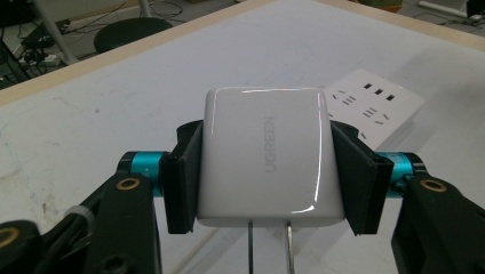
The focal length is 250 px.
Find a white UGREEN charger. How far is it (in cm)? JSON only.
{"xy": [268, 186], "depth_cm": 8.6}
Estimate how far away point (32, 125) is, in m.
0.286
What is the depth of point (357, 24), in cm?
47.9
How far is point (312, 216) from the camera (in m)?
0.082
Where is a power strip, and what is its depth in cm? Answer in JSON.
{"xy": [371, 104], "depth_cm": 26.7}
